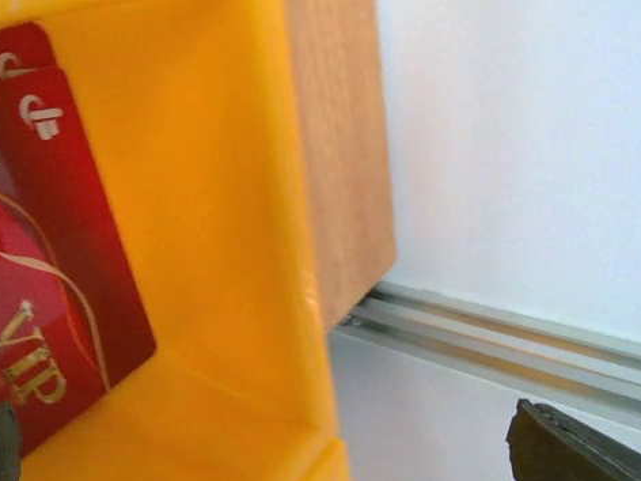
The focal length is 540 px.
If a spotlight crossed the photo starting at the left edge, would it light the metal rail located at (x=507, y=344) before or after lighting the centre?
After.
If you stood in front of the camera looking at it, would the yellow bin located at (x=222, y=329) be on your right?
Yes.
